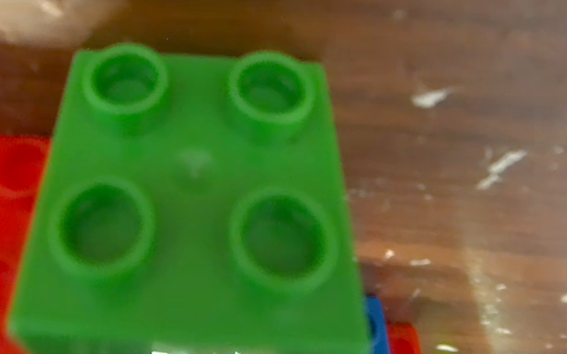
Tell me how far into the scene the surface at (537, 198) sits, measured from the camera. In mm, please. Write numbers in words.
=> ninety-seven millimetres
What's the camera depth reading for the surface at (410, 79) in mm? Write numbers in words.
=> sixty-eight millimetres
What's the range from the camera to the surface at (565, 102) in mm? Write numbers in words.
=> seventy-four millimetres
distance camera the surface at (514, 260)
In mm, please. Write numbers in words.
=> one hundred nineteen millimetres
farther from camera: the surface at (69, 105) or the surface at (464, 122)?
=> the surface at (464, 122)
